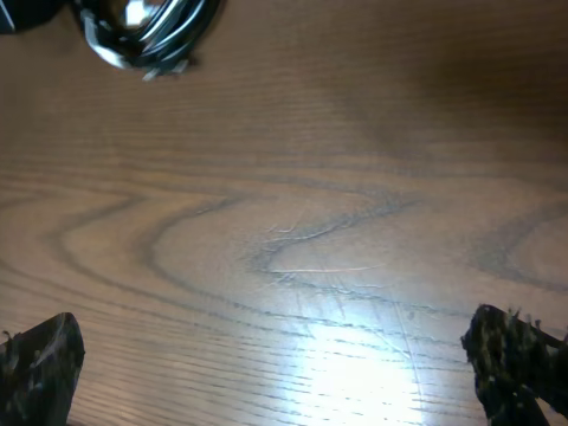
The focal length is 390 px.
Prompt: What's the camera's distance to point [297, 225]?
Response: Looks like 25.4 cm.

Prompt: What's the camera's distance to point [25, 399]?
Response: Looks like 7.4 cm.

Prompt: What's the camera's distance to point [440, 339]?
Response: Looks like 22.9 cm.

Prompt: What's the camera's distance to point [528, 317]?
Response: Looks like 21.5 cm.

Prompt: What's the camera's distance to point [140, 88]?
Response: Looks like 28.7 cm.

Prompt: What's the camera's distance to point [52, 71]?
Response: Looks like 31.5 cm.

